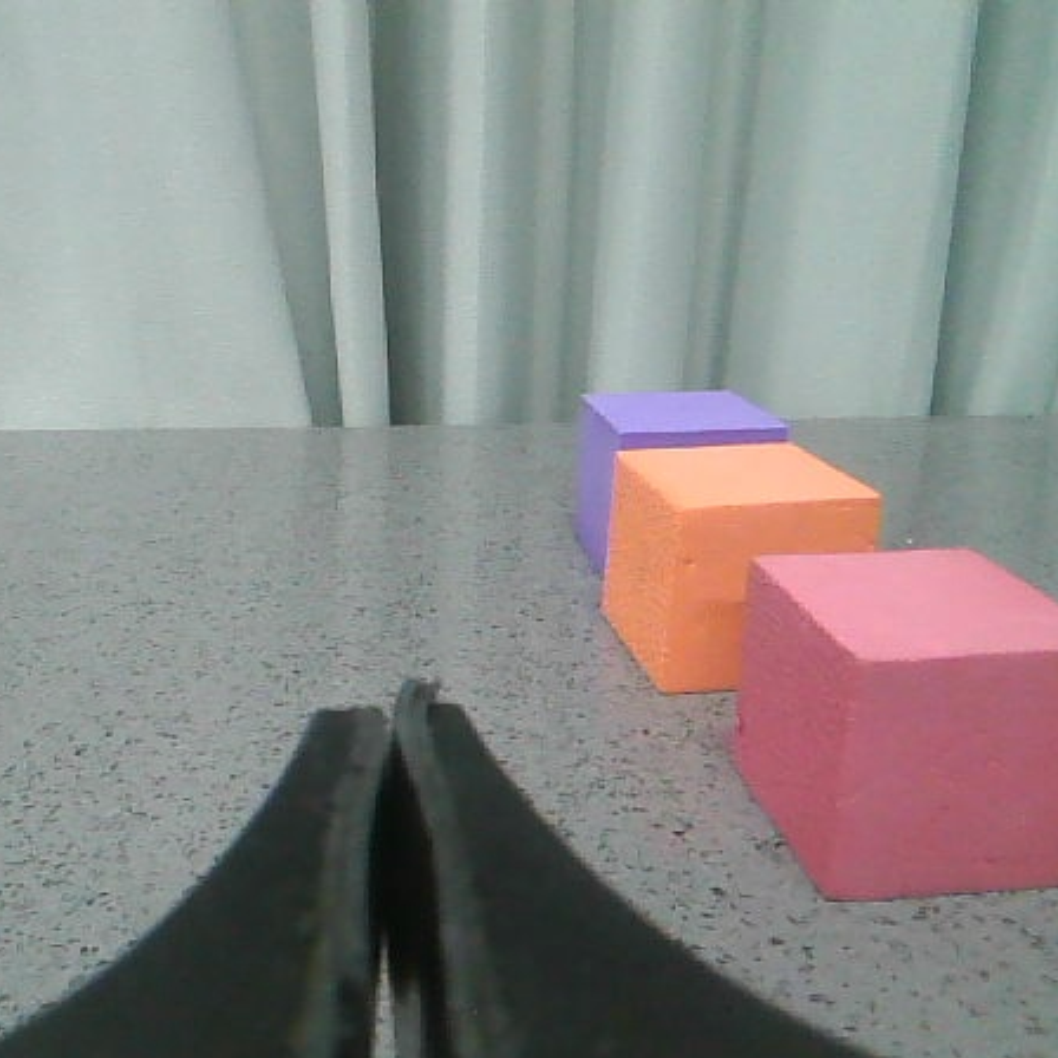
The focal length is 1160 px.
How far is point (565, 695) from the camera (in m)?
0.35
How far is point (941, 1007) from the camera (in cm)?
22.7
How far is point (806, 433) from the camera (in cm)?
62.8
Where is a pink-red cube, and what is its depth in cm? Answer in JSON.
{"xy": [931, 707], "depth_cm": 24.1}
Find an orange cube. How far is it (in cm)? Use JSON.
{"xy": [721, 506], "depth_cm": 33.2}
